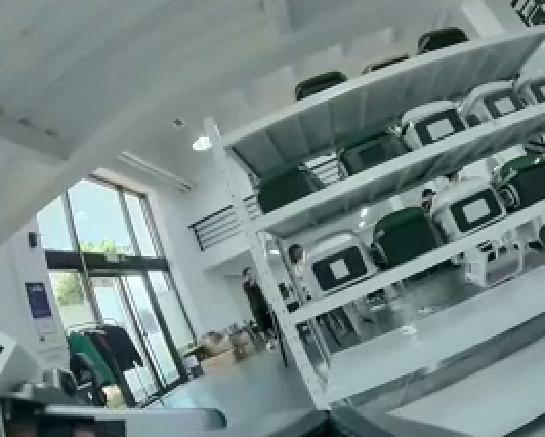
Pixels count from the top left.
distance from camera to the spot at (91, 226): 560.5 cm.
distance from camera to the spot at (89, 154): 234.8 cm.
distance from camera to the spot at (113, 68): 203.4 cm.
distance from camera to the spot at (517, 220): 108.9 cm.
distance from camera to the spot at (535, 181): 119.4 cm.
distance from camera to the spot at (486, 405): 116.1 cm.
